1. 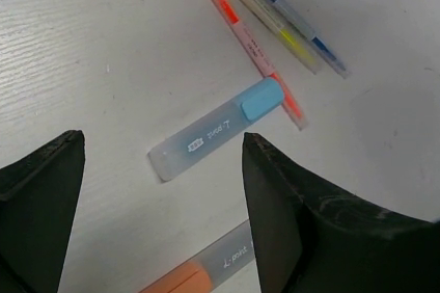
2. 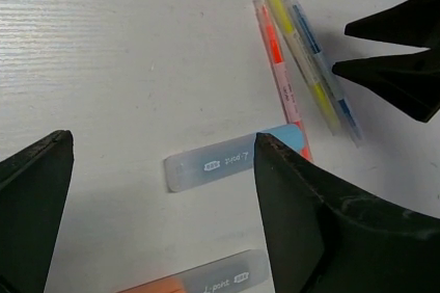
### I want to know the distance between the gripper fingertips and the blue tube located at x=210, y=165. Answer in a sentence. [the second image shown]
The blue tube located at x=210, y=165 is located 4.7 inches from the end effector's fingertips.

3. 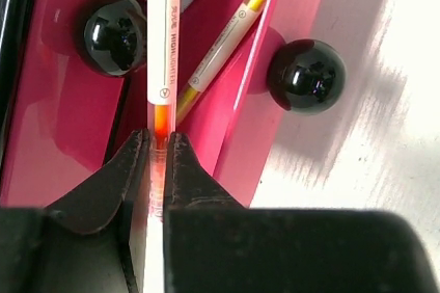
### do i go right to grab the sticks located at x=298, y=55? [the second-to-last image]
Yes

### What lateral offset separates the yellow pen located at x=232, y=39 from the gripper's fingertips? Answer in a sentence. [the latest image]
The horizontal offset in the image from the tool tip to the yellow pen located at x=232, y=39 is 1.2 inches to the right.

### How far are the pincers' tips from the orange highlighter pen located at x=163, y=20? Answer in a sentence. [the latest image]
Measured at the fingertips, my distance to the orange highlighter pen located at x=163, y=20 is 2.0 inches.

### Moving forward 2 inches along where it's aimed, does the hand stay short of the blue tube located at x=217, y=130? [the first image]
Yes

